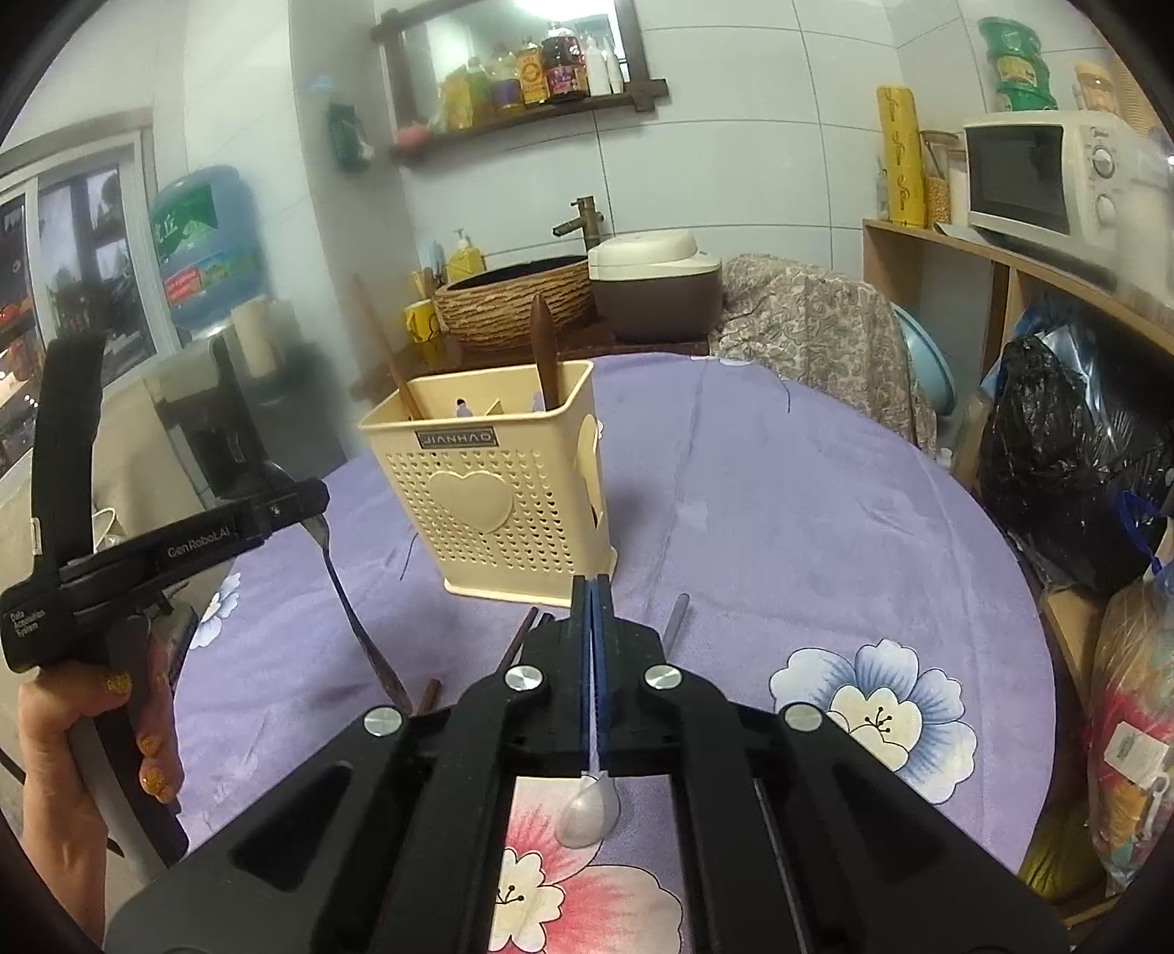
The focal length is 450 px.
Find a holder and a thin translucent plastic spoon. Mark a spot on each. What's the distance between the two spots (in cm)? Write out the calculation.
Holder: pixel (492, 492), depth ≈ 26.1 cm
Thin translucent plastic spoon: pixel (589, 812), depth ≈ 18.6 cm
Offset in the image plane ≈ 17.4 cm
Depth offset = 26.1 − 18.6 = 7.5 cm
Total distance = √(offset in the image plane² + depth offset²) = √(17.4² + 7.5²) = 18.9 cm
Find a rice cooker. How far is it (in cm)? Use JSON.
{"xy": [654, 283], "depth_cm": 68.4}
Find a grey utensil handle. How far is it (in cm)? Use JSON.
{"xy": [676, 617], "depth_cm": 28.6}
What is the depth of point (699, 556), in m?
0.327
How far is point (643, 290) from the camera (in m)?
0.698
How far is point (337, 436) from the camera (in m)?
1.105
